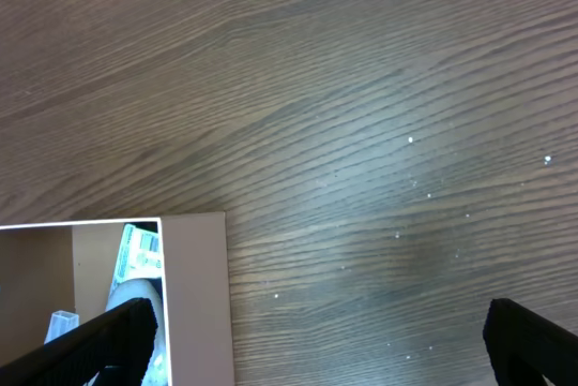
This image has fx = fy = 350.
To be level with the box near (47, 262), the gripper must still advance 9.2 inches.
Centering the tool tip on the box near (47, 262) calls for a sideways translation of 11.5 inches to the left.
